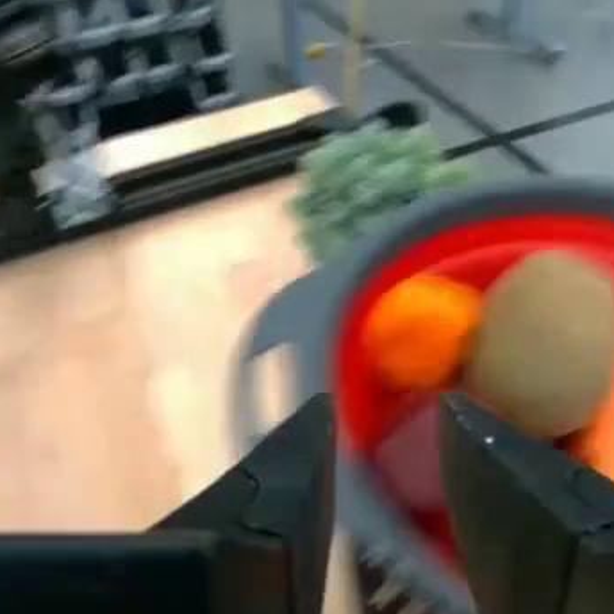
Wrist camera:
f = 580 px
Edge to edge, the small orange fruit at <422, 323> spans 3.7 cm.
